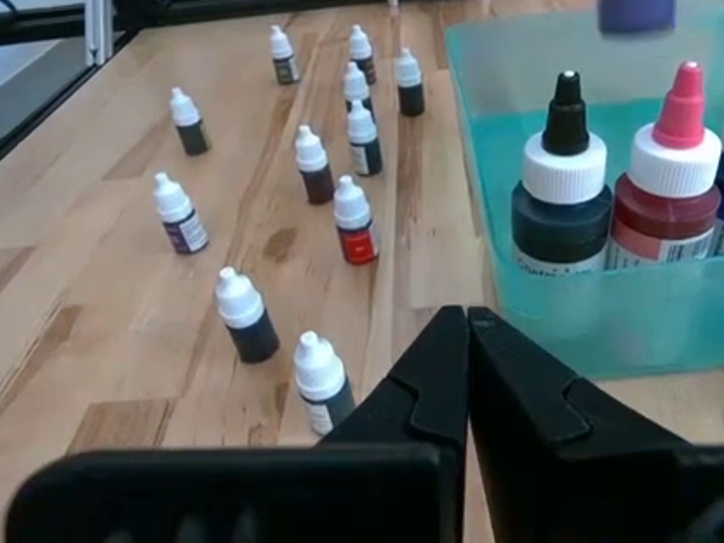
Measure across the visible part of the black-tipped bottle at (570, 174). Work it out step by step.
Real size ≈ 2.7 cm
Edge pixels: (522, 174), (604, 174)
Apparent size = 604 − 522 = 82 px
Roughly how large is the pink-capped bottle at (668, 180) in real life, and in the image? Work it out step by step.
Real size ≈ 6.4 cm
Edge pixels: (660, 262), (681, 66)
Apparent size = √((681 − 660)² + (262 − 66)²) = 197 px
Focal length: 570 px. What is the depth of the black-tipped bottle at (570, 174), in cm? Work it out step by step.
Depth = focal length × real size / apparent size = 570 × 2.7 / 82 = 18.8 cm
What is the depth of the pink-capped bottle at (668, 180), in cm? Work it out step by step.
Depth = focal length × real size / apparent size = 570 × 6.4 / 197 = 18.5 cm
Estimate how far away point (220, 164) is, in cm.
39.8
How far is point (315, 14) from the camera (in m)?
0.646
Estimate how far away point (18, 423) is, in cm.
23.9
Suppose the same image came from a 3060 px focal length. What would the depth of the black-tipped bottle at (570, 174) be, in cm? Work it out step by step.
Depth = focal length × real size / apparent size = 3060 × 2.7 / 82 = 100.8 cm
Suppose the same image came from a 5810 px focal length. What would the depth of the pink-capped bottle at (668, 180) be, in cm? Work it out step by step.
Depth = focal length × real size / apparent size = 5810 × 6.4 / 197 = 188.8 cm
